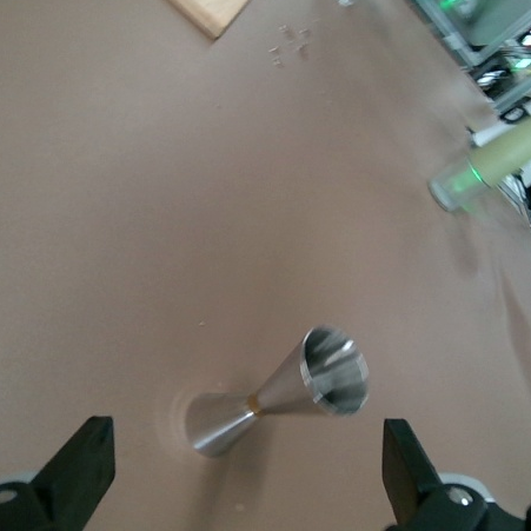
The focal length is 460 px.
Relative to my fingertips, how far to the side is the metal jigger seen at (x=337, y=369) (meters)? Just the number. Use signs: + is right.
+0.043
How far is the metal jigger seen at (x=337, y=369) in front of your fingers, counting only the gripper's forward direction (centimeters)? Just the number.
9.3
